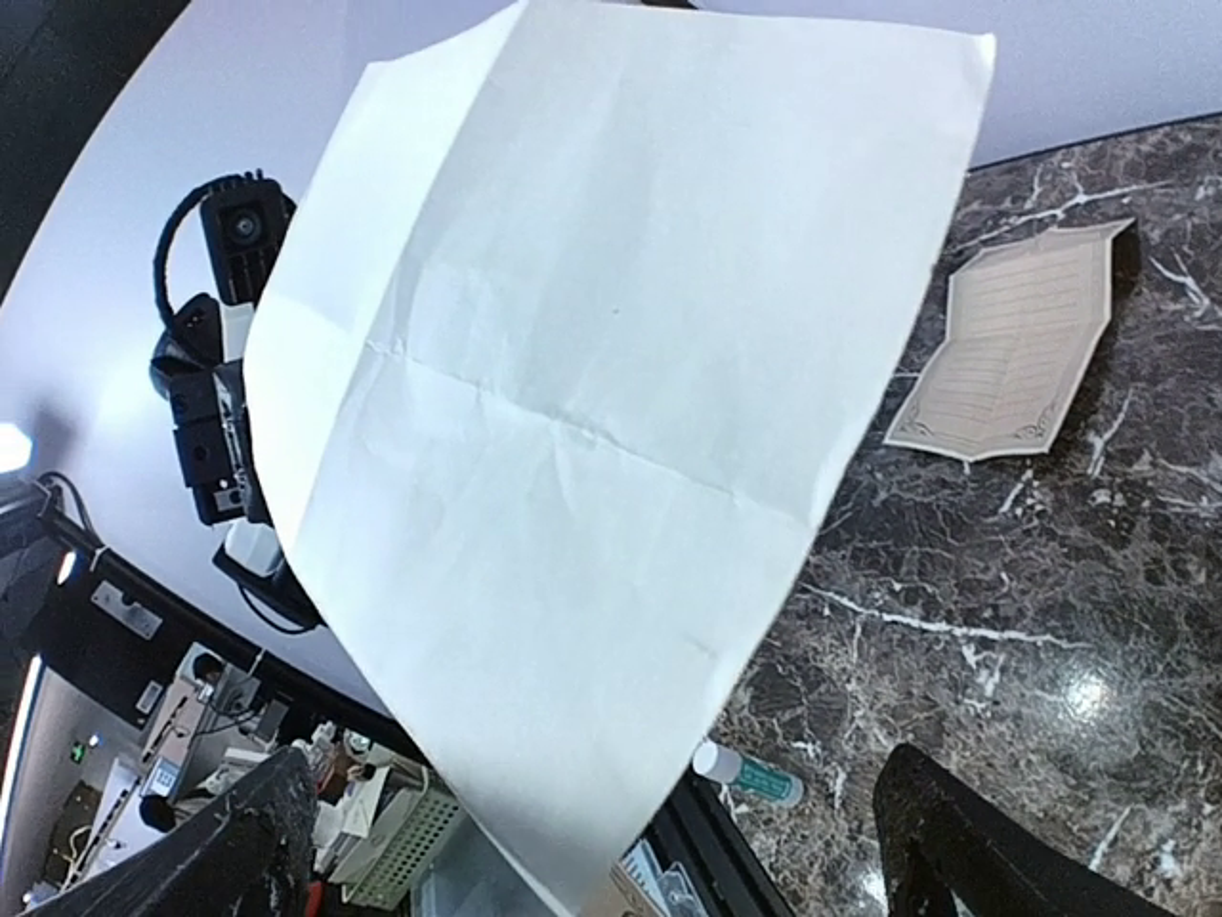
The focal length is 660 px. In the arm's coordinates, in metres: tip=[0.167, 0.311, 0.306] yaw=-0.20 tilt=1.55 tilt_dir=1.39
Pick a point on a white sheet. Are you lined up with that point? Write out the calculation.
White sheet: at (592, 300)
Spot straight below the gripper: below the image
Offset right in the image ≈ 0.052 m
Offset up in the image ≈ 0.033 m
Image right, in the arm's axes = (cos(yaw), sin(yaw)) = (cos(-0.20), sin(-0.20)) = (0.980, -0.199)
Image up, in the arm's axes = (-sin(yaw), cos(yaw)) = (0.199, 0.980)
Move = offset right * image right + offset up * image up = 0.052 * (0.980, -0.199) + 0.033 * (0.199, 0.980) = (0.058, 0.022) m
Target = tip + move = (0.167, 0.311) + (0.058, 0.022) = (0.225, 0.333) m
Distance to move = sqrt(0.058^2 + 0.022^2) = 0.062 m
Lined up (within 0.02 m)? 0.062 >= 0.02, so no
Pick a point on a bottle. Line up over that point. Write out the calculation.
Bottle: at (715, 763)
Spot straight below the gripper: below the image
Offset right in the image ≈ -0.153 m
Offset up in the image ≈ 0.190 m
Image right, in the arm's axes = (cos(yaw), sin(yaw)) = (cos(-0.20), sin(-0.20)) = (0.980, -0.199)
Image up, in the arm's axes = (-sin(yaw), cos(yaw)) = (0.199, 0.980)
Move = offset right * image right + offset up * image up = -0.153 * (0.980, -0.199) + 0.190 * (0.199, 0.980) = (-0.112, 0.217) m
Target = tip + move = (0.167, 0.311) + (-0.112, 0.217) = (0.055, 0.528) m
Distance to move = sqrt((-0.112)^2 + 0.217^2) = 0.244 m
Already lined up (within 0.02 m)? 0.244 >= 0.02, so no
